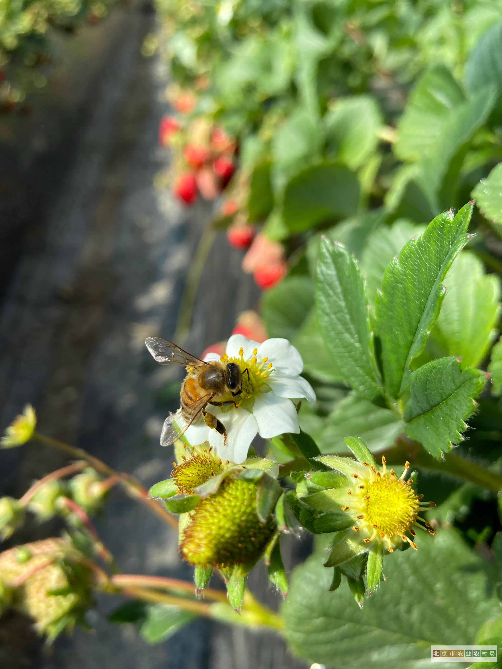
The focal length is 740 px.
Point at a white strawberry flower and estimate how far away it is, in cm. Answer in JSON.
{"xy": [256, 396], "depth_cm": 9.9}
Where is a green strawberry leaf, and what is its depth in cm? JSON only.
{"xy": [416, 295], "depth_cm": 9.1}
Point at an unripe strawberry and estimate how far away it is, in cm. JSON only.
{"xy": [227, 528], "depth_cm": 8.4}
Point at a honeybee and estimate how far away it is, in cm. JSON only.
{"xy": [197, 387], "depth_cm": 10.6}
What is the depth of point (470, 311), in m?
0.116
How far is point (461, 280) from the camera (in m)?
0.120
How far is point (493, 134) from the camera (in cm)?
14.6
